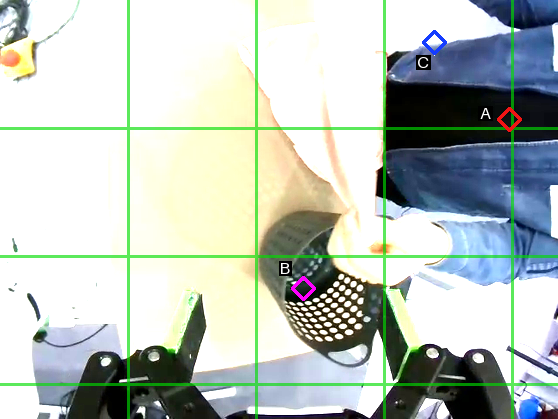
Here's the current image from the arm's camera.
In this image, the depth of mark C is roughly 189.0 centimetres.
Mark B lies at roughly 71.2 centimetres from the camera.
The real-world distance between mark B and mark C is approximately 216.0 centimetres.
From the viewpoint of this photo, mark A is 42.4 centimetres away.
